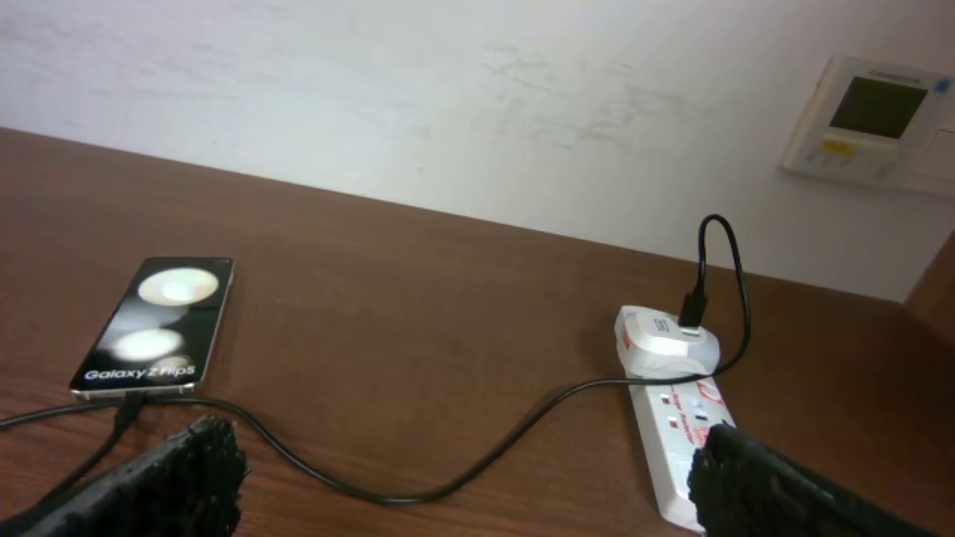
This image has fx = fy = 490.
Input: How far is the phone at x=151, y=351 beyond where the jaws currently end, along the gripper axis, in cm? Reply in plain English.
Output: The gripper's remaining advance to be level with the phone at x=151, y=351 is 19.3 cm.
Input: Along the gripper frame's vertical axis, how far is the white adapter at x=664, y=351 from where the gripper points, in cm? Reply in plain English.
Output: For the arm to point straight at the white adapter at x=664, y=351, its up/down shift in the gripper's frame is 13.0 cm down.
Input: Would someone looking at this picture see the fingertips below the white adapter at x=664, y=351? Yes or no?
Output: Yes.
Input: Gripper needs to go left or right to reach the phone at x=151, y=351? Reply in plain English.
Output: Relative to my fingers, the phone at x=151, y=351 is on my left.
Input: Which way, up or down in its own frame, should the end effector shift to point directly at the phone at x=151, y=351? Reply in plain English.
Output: In the tool frame, the vertical direction toward the phone at x=151, y=351 is down.
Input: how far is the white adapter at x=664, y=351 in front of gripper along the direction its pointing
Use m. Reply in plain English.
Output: Counting only the direction the gripper points, the white adapter at x=664, y=351 is ahead of the jaw tips by 0.223 m.
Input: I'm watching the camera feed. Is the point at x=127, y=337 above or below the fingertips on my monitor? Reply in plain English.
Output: In the image, the point at x=127, y=337 is above the fingertips.
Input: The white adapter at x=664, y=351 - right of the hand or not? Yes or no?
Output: yes
